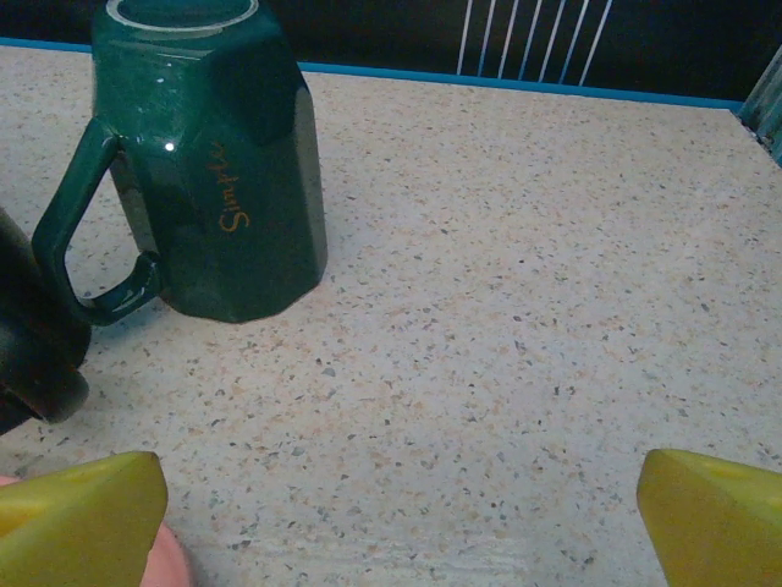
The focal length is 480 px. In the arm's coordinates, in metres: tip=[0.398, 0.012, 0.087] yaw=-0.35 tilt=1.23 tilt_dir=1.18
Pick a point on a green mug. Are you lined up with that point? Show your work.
Green mug: pixel (202, 125)
Where the gripper would land if it went straight down: (378, 578)
Offset right in the image ≈ -0.061 m
Offset up in the image ≈ 0.103 m
Image right, in the arm's axes = (cos(yaw), sin(yaw)) = (cos(-0.35), sin(-0.35)) = (0.939, -0.343)
Image up, in the arm's axes = (-sin(yaw), cos(yaw)) = (0.343, 0.939)
Move = offset right · image right + offset up · image up = -0.061 · (0.939, -0.343) + 0.103 · (0.343, 0.939) = (-0.022, 0.118) m
Goal = tip + move = (0.398, 0.012) + (-0.022, 0.118) = (0.376, 0.130) m
Length of the move = √((-0.022)² + 0.118²) = 0.120 m
Lined up (within 0.02 m)? 0.120 ≥ 0.02, so no
